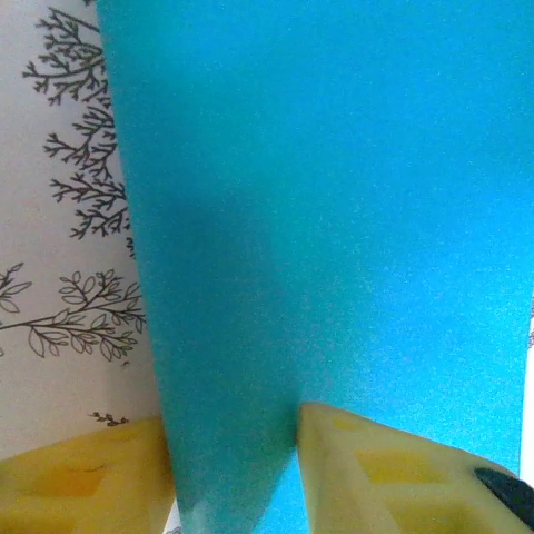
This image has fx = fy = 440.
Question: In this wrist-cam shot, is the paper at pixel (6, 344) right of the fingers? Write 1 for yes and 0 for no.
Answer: 0

